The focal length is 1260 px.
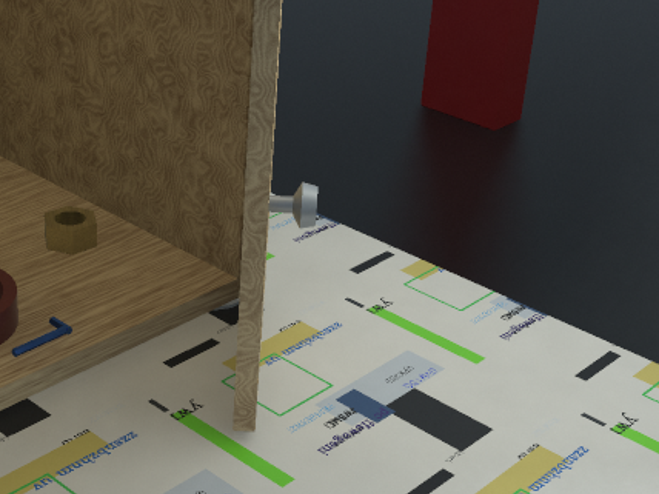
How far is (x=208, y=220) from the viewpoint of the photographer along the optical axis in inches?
36.85

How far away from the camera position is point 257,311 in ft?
2.466

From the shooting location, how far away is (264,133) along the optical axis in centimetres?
69.9

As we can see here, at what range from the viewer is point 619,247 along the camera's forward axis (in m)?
2.593

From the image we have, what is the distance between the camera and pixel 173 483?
2.454ft

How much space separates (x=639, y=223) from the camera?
269.5cm
